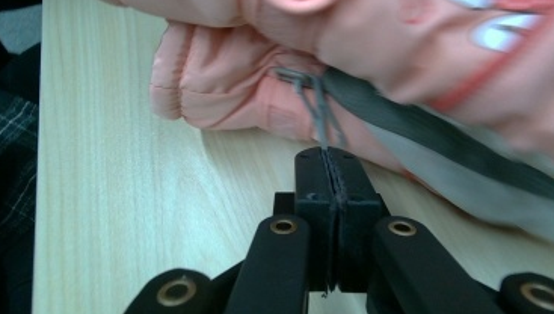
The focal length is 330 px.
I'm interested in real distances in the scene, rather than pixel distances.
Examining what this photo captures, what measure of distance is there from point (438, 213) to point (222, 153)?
0.306 ft

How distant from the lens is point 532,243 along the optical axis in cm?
11.2

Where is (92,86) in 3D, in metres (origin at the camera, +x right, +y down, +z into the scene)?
(-0.103, -0.039, 0.186)

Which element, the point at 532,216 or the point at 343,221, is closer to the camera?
the point at 343,221

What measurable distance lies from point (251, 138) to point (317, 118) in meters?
0.04

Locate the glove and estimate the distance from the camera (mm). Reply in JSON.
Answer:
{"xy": [393, 20], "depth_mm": 97}

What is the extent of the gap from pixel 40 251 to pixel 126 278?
0.149ft

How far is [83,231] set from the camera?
0.15 meters

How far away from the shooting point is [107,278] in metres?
0.13

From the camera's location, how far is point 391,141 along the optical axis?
4.37 inches

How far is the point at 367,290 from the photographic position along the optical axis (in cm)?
7.5

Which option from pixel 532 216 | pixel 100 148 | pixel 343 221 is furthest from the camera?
pixel 100 148

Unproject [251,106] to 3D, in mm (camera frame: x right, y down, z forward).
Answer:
(-10, -20, 133)

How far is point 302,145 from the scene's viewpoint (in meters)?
0.13

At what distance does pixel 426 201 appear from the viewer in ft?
0.42

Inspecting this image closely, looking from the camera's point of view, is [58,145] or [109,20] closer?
[58,145]

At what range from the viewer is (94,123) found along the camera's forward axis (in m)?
0.17
